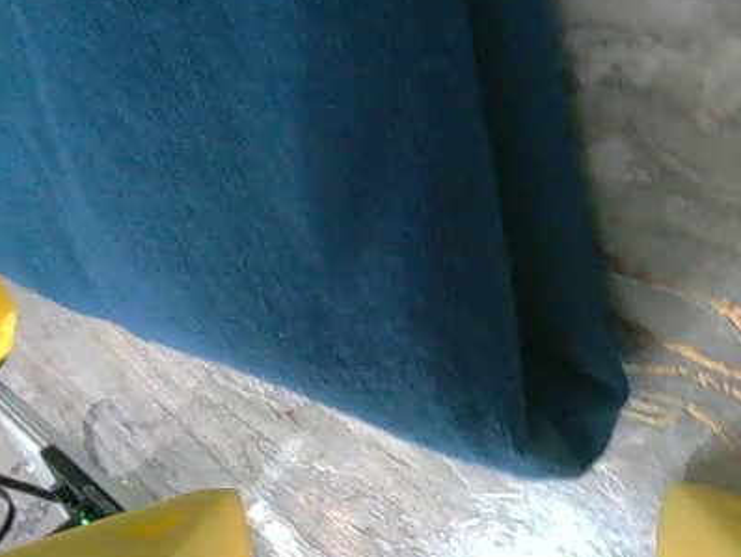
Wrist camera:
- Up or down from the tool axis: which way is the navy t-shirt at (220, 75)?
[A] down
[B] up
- B
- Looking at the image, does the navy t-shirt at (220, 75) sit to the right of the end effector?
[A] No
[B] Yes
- A
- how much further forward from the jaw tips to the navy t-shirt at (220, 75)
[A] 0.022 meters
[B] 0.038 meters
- A
